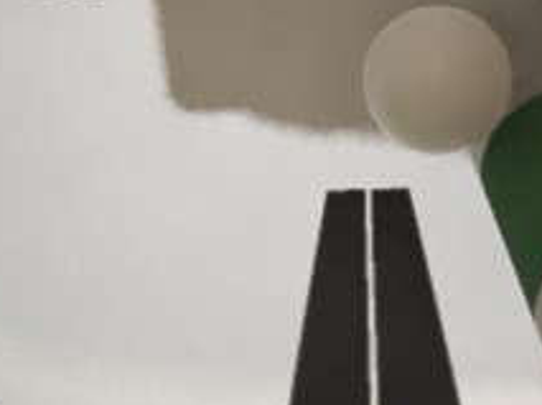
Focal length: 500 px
Could you estimate how far the point at x=507, y=36 is from the camera? 13.2 cm
distance from the ball located at x=436, y=80 to the point at x=212, y=271? 12.8 cm
What's farther from the viewpoint: the ball located at x=436, y=80 or the point at x=212, y=271? the point at x=212, y=271
How far back from the lens is the point at x=398, y=98? 11.2 cm
Are the camera and the point at x=449, y=301 separated by more than 10 cm? yes
